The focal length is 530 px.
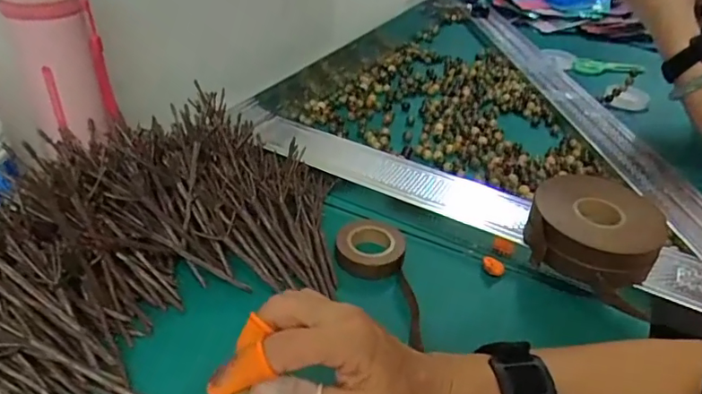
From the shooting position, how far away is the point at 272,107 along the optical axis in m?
0.673

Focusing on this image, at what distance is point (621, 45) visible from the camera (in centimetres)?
101.1

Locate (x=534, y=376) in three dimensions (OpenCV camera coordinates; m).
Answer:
(0.113, 0.110, 0.324)

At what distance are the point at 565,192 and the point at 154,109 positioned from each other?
0.686 m

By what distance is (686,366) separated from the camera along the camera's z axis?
343mm

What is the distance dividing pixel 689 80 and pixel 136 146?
0.595m

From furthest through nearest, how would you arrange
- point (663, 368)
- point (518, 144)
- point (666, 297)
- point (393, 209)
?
point (518, 144)
point (393, 209)
point (666, 297)
point (663, 368)

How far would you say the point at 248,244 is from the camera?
46.2 cm

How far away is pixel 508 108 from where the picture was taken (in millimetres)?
760

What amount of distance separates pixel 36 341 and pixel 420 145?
448 mm

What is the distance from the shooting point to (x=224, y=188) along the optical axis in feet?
1.559

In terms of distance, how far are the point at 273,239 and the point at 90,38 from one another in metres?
0.243

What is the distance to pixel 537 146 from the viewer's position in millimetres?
673

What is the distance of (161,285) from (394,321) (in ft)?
0.632

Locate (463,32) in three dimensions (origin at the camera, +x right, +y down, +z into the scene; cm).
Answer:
(21.9, -32.2, 104.6)

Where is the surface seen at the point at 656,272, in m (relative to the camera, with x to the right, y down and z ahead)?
(0.270, 0.067, 0.468)

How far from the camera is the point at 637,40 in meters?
1.030

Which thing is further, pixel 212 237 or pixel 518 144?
pixel 518 144

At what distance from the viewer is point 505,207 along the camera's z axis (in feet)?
1.708

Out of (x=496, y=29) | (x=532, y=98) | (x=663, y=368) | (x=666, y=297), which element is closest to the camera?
(x=663, y=368)

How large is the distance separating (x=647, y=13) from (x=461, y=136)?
0.300m

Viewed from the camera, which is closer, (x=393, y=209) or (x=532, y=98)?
(x=393, y=209)

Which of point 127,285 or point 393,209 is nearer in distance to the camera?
point 127,285
